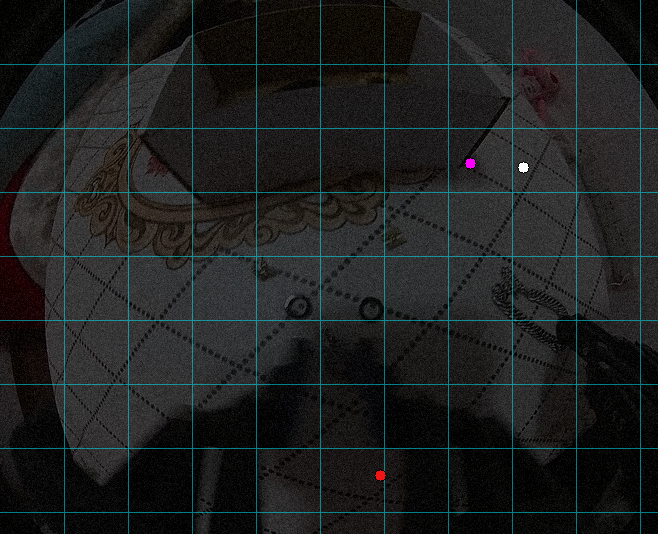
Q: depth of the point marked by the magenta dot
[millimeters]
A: 151 millimetres
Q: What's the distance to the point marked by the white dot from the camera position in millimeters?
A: 152 millimetres
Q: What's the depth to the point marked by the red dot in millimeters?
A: 107 millimetres
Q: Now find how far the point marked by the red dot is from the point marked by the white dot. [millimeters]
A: 246 millimetres
